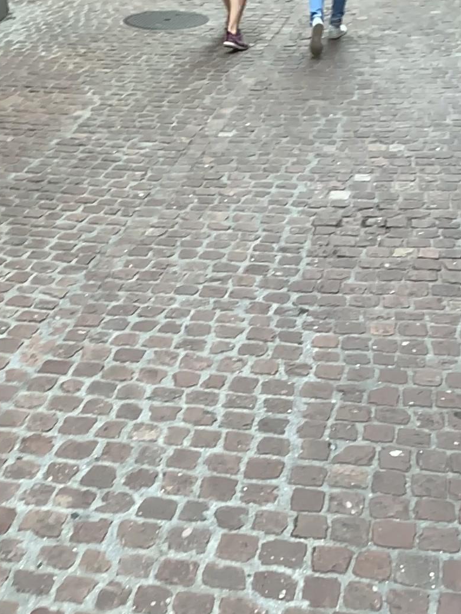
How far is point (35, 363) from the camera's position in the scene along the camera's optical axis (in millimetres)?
3033

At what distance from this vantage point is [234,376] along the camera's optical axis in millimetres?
2925

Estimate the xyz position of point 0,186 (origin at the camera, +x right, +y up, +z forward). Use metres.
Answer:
(-1.11, 0.58, 4.53)

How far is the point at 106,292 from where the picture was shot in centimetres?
349

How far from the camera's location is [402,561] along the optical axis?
217cm

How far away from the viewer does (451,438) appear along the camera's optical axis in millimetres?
2601

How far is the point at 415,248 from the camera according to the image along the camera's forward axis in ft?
12.3

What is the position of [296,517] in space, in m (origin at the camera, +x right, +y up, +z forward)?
(0.16, -0.52, 2.32)

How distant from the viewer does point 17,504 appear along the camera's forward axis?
2.39m

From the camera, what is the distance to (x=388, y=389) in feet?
9.30

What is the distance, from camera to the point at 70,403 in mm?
2816

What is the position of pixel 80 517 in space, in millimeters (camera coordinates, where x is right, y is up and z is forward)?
(-379, -532, 2335)
